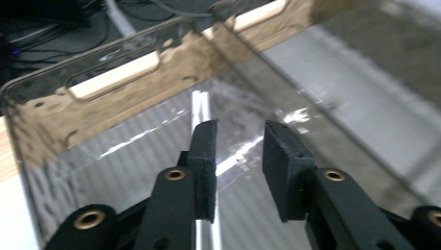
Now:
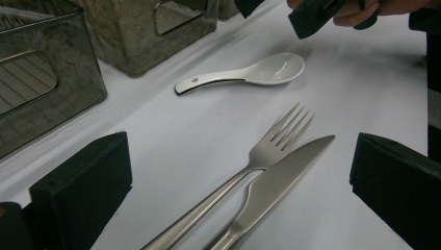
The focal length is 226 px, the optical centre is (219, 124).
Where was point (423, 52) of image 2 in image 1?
out of view
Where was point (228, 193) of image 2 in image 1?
out of view
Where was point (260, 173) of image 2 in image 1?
out of view
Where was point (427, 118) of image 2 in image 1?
out of view
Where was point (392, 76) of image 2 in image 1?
out of view
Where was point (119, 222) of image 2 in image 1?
out of view
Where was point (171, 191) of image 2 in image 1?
out of view
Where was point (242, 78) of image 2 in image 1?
out of view
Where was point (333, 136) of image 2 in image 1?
out of view
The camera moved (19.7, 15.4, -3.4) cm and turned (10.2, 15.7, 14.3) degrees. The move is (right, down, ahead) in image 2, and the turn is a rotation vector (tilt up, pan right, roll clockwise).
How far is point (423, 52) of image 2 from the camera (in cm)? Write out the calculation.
Match in image 1: out of view, so can't triangulate
Depth ~ 32.5 cm
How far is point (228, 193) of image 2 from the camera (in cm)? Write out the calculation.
Match in image 1: out of view, so can't triangulate
Depth ~ 15.4 cm
